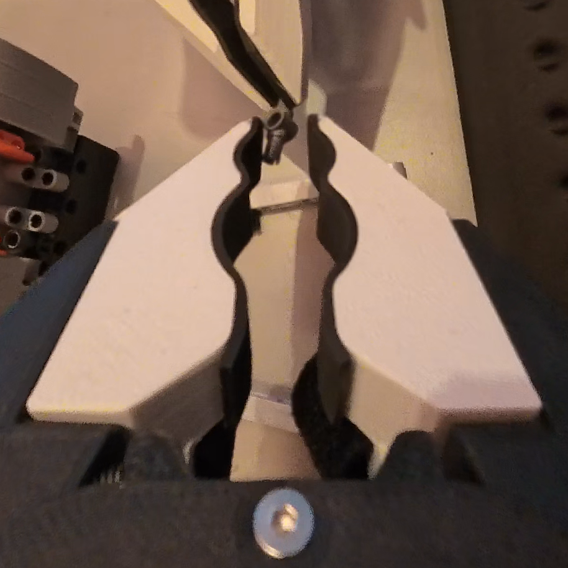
1. The point at (168, 422) — depth? Answer in cm. Return JSON.
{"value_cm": 7.1}
2. Does the gap between the lens and the point at (409, 56) exceed 25 cm? Return JSON.
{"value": false}
3. Which is closer to the camera if you compare the point at (133, 526) and the point at (48, 237)? Return JSON.
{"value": "point at (133, 526)"}
